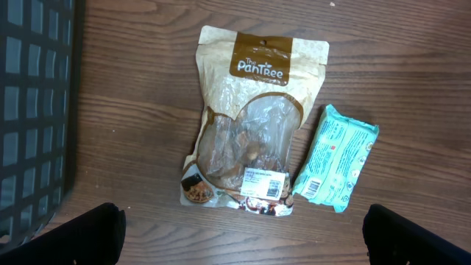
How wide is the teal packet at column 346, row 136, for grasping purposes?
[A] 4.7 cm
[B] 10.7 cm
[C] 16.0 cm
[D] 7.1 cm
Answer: D
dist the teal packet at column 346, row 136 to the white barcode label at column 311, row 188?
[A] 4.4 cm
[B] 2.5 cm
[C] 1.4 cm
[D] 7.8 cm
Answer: D
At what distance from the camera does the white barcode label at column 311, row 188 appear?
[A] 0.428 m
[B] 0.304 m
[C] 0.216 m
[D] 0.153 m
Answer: B
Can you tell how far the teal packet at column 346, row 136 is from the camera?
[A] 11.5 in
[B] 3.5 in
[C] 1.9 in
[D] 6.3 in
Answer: A
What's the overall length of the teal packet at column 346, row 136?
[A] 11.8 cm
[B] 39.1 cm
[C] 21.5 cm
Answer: A
